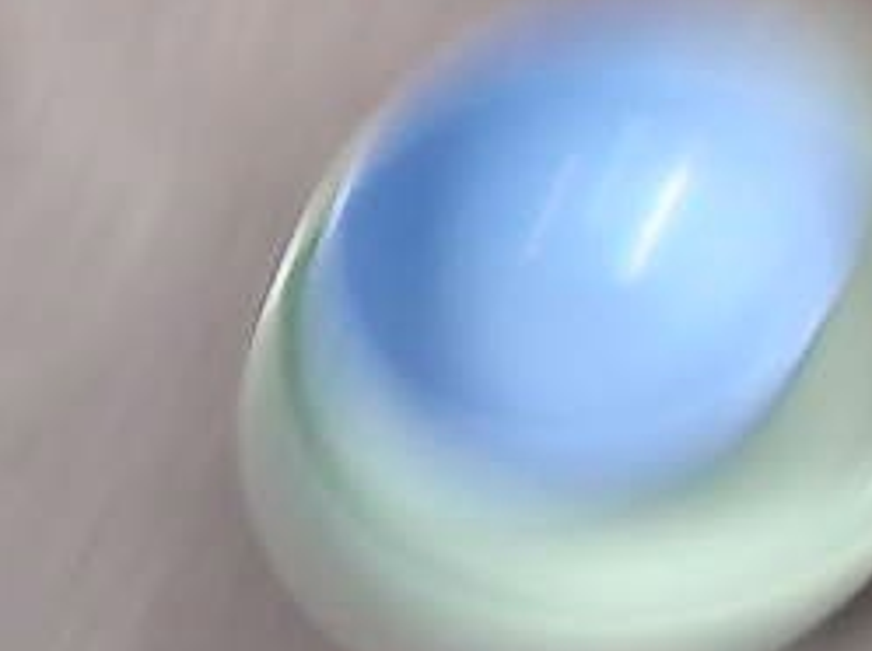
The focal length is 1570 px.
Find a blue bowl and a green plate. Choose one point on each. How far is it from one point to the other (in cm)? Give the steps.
Blue bowl: pixel (583, 260), depth ≈ 45.9 cm
Green plate: pixel (499, 603), depth ≈ 42.0 cm
Difference in the image plane ≈ 10.1 cm
Depth difference = 45.9 − 42.0 = 3.9 cm
Straight-line distance = √(difference in the image plane² + depth difference²) = √(10.1² + 3.9²) = 10.8 cm
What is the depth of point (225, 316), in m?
0.494
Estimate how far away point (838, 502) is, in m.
0.407
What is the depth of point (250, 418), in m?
0.472
